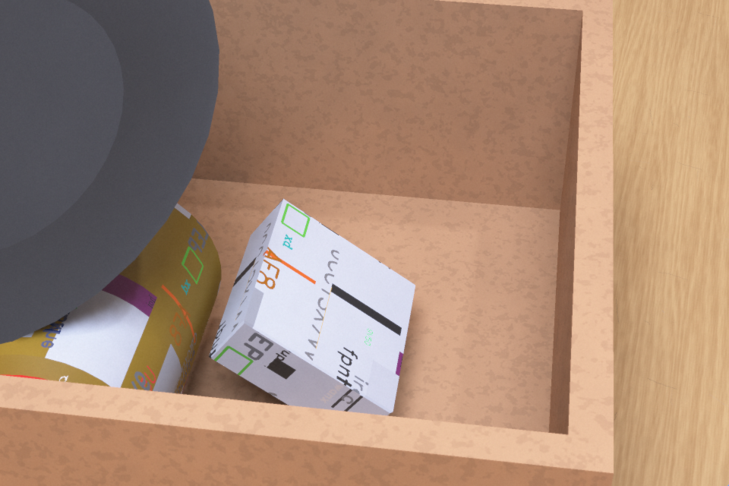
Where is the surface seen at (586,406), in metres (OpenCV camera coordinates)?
(0.070, 0.052, 0.418)

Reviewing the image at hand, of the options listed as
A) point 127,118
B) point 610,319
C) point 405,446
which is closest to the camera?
point 405,446

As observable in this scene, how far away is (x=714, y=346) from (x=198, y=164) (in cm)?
28.3

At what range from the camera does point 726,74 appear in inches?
31.65

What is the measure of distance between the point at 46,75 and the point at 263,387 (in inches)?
6.15

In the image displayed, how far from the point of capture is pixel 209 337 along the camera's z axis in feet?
2.021

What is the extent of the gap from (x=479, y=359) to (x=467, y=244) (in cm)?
8.4

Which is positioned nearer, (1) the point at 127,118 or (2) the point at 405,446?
(2) the point at 405,446

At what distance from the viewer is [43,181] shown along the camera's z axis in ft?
1.721

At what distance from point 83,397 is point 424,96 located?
29.5cm

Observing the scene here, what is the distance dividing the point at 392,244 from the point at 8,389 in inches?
11.06

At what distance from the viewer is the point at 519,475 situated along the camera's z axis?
1.324 ft

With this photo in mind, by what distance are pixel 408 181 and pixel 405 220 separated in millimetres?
23

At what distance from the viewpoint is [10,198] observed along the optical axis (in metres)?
0.526

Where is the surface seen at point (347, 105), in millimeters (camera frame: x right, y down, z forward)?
(-9, -69, 672)

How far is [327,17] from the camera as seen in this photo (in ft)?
2.106

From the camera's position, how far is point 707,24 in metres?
0.852

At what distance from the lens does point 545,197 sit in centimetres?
68.9

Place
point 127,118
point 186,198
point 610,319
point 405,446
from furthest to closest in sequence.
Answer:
1. point 186,198
2. point 127,118
3. point 610,319
4. point 405,446

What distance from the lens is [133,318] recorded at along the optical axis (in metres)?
0.512

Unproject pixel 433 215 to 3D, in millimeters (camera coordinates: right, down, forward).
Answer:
(36, -14, 689)

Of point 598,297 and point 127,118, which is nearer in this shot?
point 598,297
